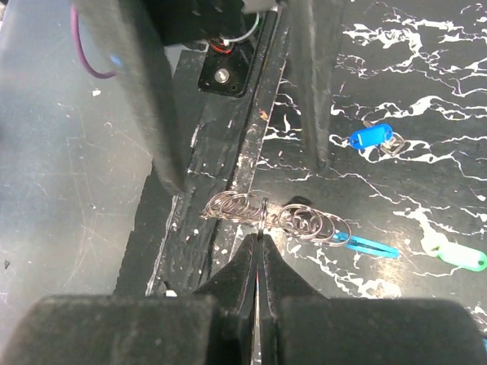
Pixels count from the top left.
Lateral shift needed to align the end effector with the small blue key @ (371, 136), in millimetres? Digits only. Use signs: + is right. 130
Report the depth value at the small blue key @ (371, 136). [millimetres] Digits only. 377
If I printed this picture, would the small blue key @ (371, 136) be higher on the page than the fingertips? yes
